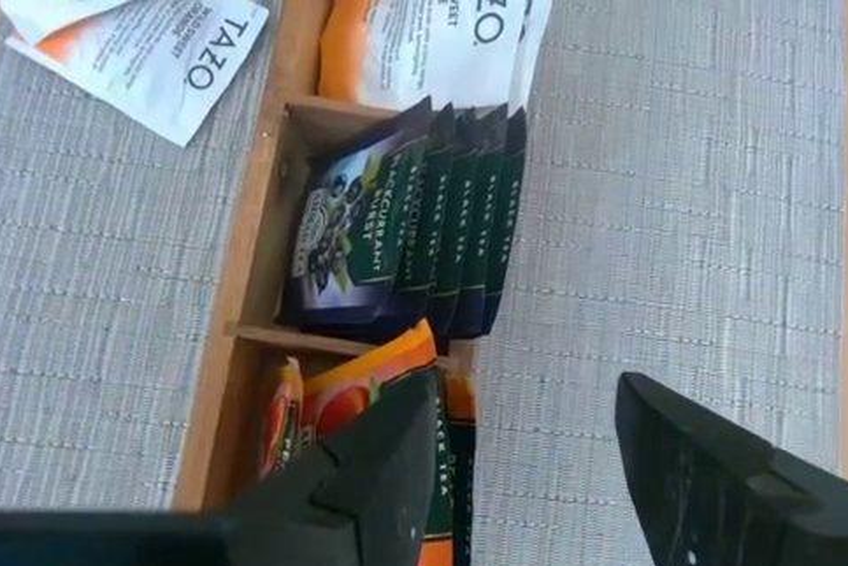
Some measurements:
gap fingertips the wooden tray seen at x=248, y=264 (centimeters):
10.8
